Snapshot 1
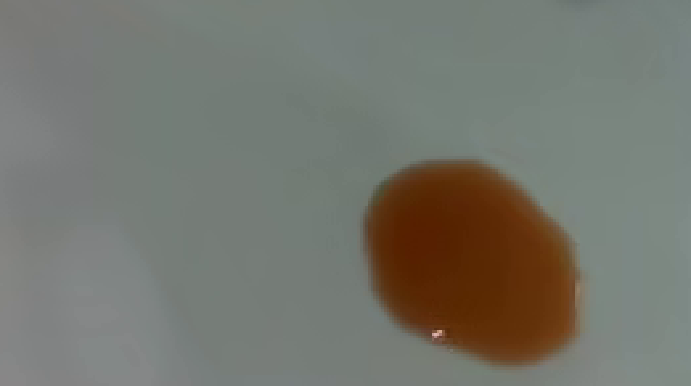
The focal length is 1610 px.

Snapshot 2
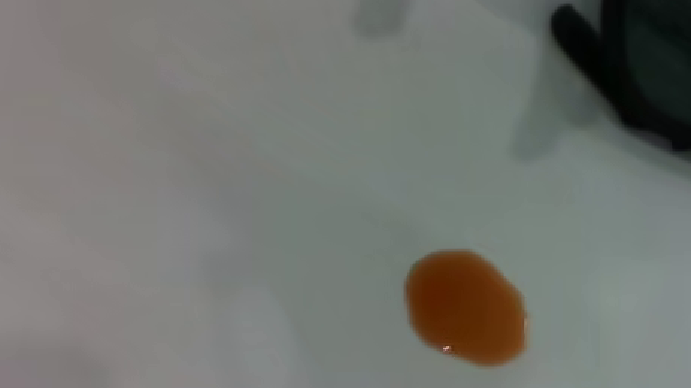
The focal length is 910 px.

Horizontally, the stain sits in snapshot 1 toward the right.
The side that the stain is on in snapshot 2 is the right.
